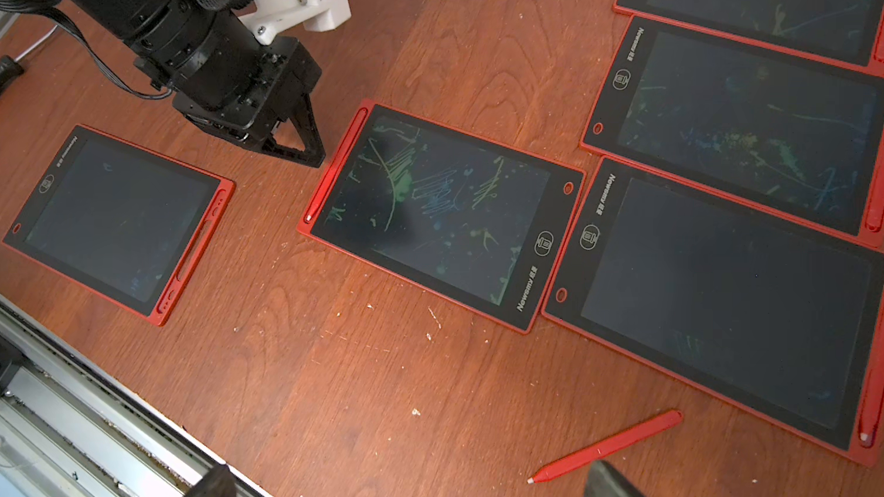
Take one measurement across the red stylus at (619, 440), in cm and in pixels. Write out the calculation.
Actual size ≈ 11.8 cm
Opposite edges: (527, 482), (682, 413)
Size in pixels = √((682 - 527)² + (482 - 413)²) = 170 px
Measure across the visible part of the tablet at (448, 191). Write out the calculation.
Actual size ≈ 13.7 cm
Opposite edges: (412, 282), (472, 135)
Size in pixels = √((472 - 412)² + (282 - 135)²) = 159 px
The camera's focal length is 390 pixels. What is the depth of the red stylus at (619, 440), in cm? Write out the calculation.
Distance = focal length × actual size / size in pixels = 390 × 11.8 / 170 = 27.1 cm
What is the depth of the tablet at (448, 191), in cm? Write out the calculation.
Distance = focal length × actual size / size in pixels = 390 × 13.7 / 159 = 33.6 cm
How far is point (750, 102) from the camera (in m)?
0.34
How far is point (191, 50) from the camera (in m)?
0.22
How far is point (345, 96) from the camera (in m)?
0.39
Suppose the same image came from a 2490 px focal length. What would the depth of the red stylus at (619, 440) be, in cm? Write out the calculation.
Distance = focal length × actual size / size in pixels = 2490 × 11.8 / 170 = 172.8 cm
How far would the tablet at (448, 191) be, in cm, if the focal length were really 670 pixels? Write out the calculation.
Distance = focal length × actual size / size in pixels = 670 × 13.7 / 159 = 57.7 cm
